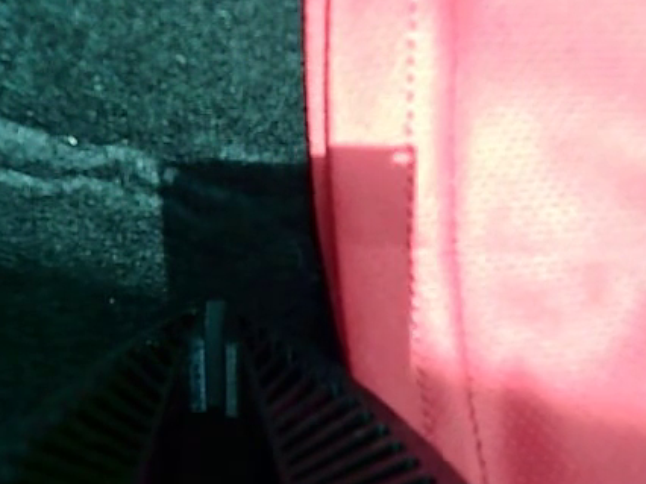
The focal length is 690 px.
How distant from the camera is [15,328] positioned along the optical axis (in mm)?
123

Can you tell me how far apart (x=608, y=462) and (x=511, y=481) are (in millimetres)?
19

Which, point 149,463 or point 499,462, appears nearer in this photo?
point 149,463

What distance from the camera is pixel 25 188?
11.4cm

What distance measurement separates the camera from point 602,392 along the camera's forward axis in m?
0.138

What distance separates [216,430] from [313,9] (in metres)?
0.074

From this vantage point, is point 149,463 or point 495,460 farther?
point 495,460

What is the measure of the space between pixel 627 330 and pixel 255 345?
7.2 cm

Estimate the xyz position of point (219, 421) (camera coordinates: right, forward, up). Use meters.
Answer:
(-0.018, 0.122, -0.031)

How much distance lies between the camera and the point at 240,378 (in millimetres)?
115

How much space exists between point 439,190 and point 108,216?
2.29 inches

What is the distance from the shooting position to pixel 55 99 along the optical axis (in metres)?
0.112

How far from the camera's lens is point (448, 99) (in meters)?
0.121

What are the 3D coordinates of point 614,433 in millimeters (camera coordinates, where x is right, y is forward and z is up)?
(56, 139, -37)

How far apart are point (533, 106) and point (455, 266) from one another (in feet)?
0.104

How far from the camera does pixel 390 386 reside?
0.414ft

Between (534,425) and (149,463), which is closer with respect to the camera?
(149,463)

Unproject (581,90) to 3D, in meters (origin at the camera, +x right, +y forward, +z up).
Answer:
(0.046, 0.126, 0.027)

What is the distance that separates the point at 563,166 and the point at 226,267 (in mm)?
64

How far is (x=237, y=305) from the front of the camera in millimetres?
126

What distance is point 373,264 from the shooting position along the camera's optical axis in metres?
0.123
